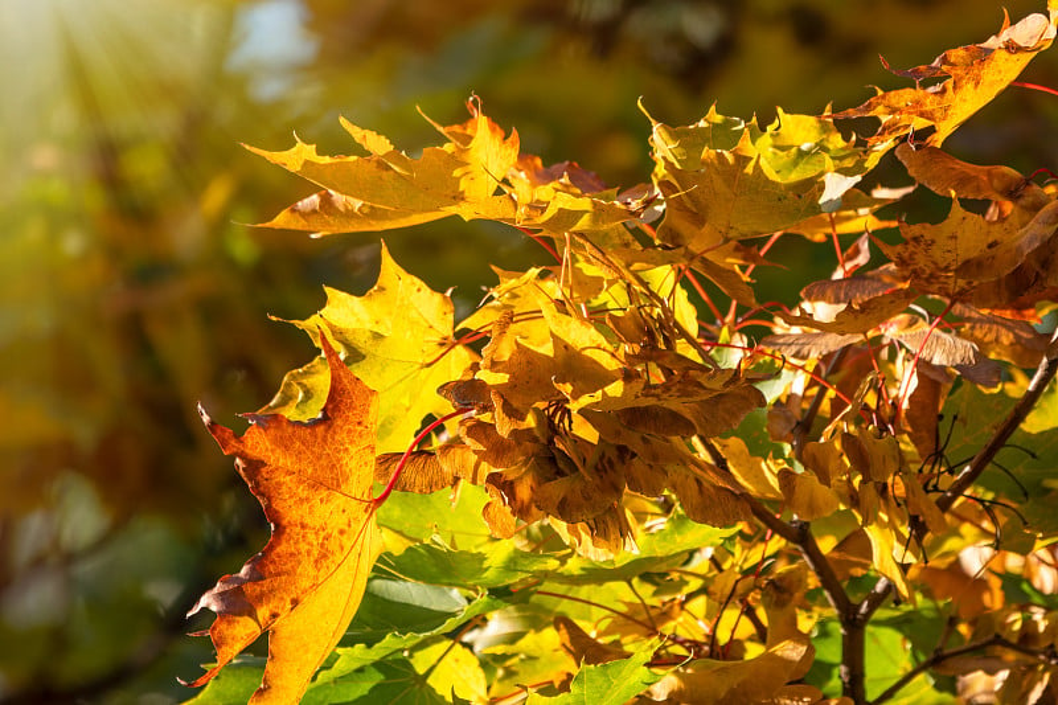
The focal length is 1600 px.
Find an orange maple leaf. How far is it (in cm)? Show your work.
Location: (302, 535)
Opposite edges: (265, 701), (333, 349)
Size in pixels = √((333 - 265)² + (701 - 349)²) = 359 px
Physical size ≈ 10.0 cm
Depth = focal length × physical size / size in pixels = 1600 × 10.0 / 359 = 44.6 cm
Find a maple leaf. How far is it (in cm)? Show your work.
Location: (445, 185)
Opposite edges: (246, 146), (651, 197)
Size in pixels = √((651 - 246)² + (197 - 146)²) = 408 px
Physical size ≈ 12.0 cm
Depth = focal length × physical size / size in pixels = 1600 × 12.0 / 408 = 47.1 cm
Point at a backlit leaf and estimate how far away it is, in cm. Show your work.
Location: (382, 353)
Opposite edges: (271, 412), (451, 314)
Size in pixels = √((451 - 271)² + (412 - 314)²) = 205 px
Physical size ≈ 6.9 cm
Depth = focal length × physical size / size in pixels = 1600 × 6.9 / 205 = 53.9 cm
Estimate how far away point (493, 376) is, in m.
0.46
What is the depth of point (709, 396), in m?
0.44
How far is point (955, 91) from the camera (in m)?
0.48
